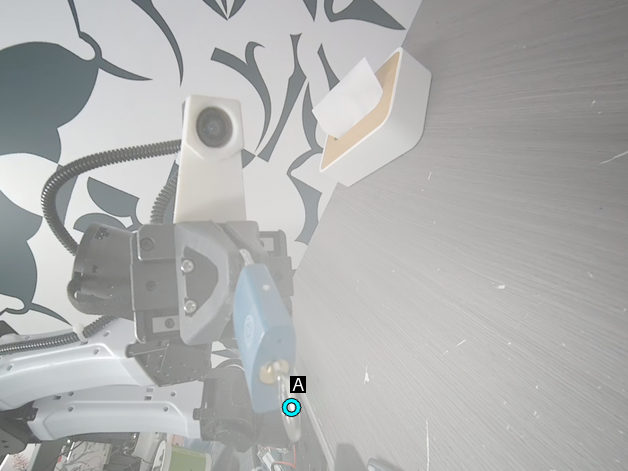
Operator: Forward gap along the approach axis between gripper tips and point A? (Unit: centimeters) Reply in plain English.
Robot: Around 1.7 cm forward.
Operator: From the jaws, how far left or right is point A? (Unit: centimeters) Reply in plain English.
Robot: Should be 0.2 cm to the right.
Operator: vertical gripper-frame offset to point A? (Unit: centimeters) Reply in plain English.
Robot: Point A is 0.1 cm up.
